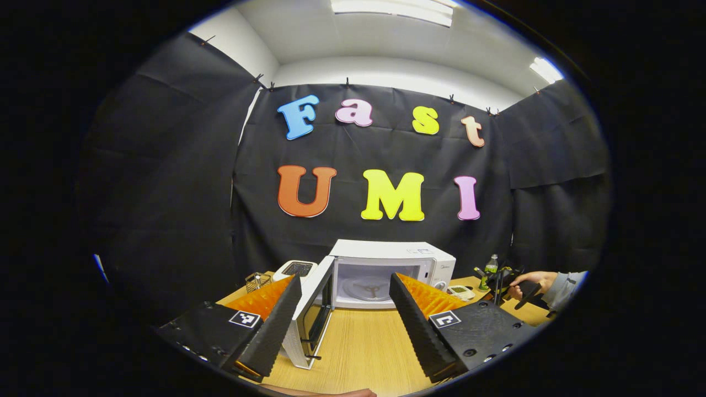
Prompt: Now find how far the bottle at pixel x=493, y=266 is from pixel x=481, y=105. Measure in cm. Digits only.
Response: 150.1

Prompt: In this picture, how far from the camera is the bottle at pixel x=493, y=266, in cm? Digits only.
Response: 50.6

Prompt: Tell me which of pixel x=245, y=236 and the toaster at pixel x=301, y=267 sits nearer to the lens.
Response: toaster at pixel x=301, y=267

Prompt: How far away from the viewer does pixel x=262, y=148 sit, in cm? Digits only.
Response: 83.6

